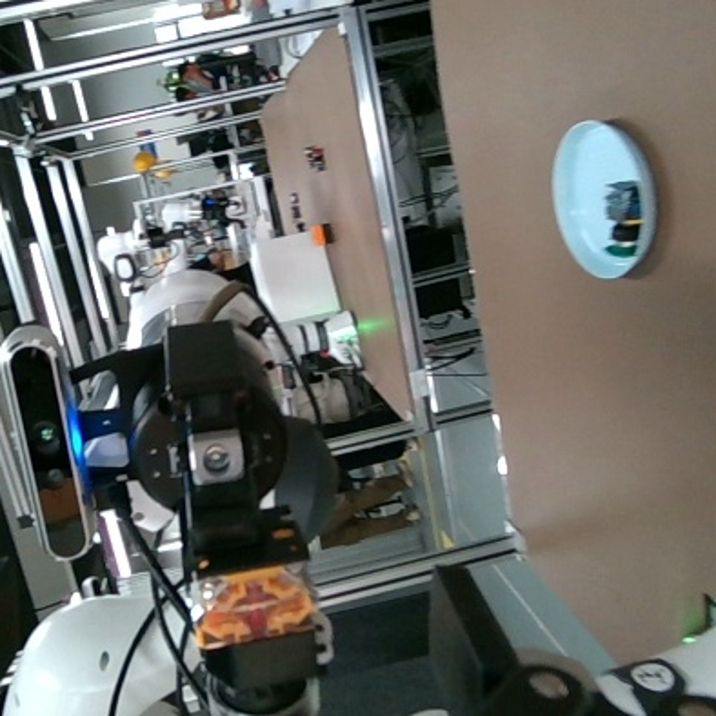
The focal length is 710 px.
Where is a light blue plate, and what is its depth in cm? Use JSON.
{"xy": [600, 157], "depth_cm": 79.6}
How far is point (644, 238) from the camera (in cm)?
74.8
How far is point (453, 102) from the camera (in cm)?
122.4
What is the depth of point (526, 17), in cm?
91.7
